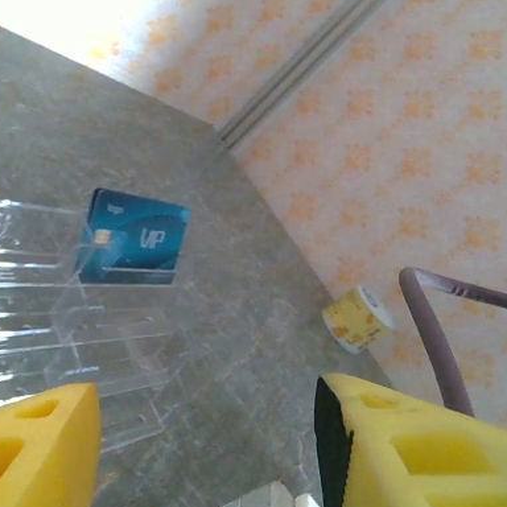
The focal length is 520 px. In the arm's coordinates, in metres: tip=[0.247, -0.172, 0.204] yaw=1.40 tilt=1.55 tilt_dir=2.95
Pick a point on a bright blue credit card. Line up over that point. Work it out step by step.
Bright blue credit card: at (135, 239)
Going straight down, the gripper lands: below the picture
Gap right in the picture: about 0.025 m
Gap up in the picture: about 0.209 m
Picture right, in the arm's axes = (cos(yaw), sin(yaw)) = (cos(1.40), sin(1.40)) = (0.170, 0.985)
Picture up, in the arm's axes = (-sin(yaw), cos(yaw)) = (-0.985, 0.170)
Move = gap right * picture right + gap up * picture up = 0.025 * (0.170, 0.985) + 0.209 * (-0.985, 0.170) = (-0.202, 0.060) m
Goal = tip + move = (0.247, -0.172) + (-0.202, 0.060) = (0.045, -0.112) m
Distance to move = sqrt((-0.202)^2 + 0.060^2) = 0.211 m
Lined up before moving (within 0.02 m)? 0.211 >= 0.02, so no
